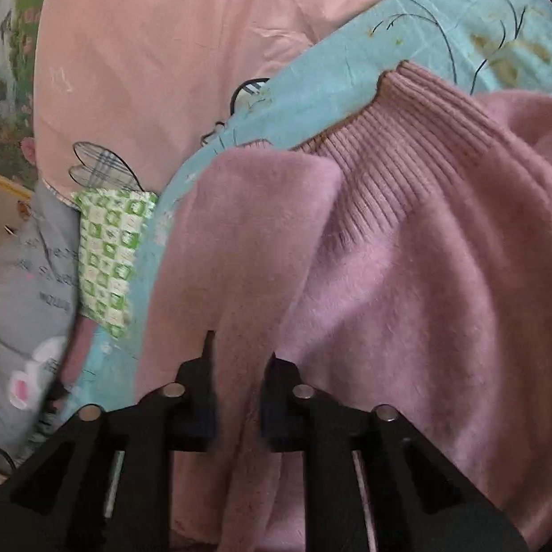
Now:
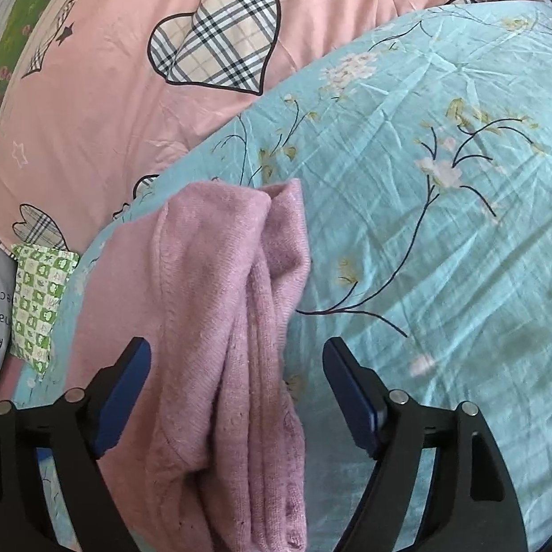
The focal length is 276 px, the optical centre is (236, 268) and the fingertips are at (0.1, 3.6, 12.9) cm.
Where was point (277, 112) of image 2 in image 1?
out of view
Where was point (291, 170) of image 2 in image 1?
out of view
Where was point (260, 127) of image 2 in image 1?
[452, 7]
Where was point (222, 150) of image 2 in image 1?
[391, 32]
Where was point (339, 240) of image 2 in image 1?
out of view
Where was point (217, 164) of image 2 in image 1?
[391, 50]
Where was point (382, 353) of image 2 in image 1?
out of view
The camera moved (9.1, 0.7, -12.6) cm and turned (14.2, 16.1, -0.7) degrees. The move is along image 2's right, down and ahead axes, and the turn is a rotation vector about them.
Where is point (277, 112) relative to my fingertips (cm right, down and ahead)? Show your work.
Match in image 1: out of view, so can't triangulate
Depth by eye ≈ 26.2 cm
Right of the camera ≈ 4.5 cm
Down from the camera ≈ -16.9 cm
Offset = (right, down, depth) - fingertips = (4.5, -16.9, 26.2) - (0.1, 3.6, 12.9) = (4.4, -20.5, 13.3) cm
Is that point where the fingertips would close? no
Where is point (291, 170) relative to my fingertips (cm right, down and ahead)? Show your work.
Match in image 1: out of view, so can't triangulate
Depth by eye ≈ 21.6 cm
Right of the camera ≈ 4.6 cm
Down from the camera ≈ -8.1 cm
Offset = (right, down, depth) - fingertips = (4.6, -8.1, 21.6) - (0.1, 3.6, 12.9) = (4.5, -11.7, 8.7) cm
Is that point where the fingertips would close? no
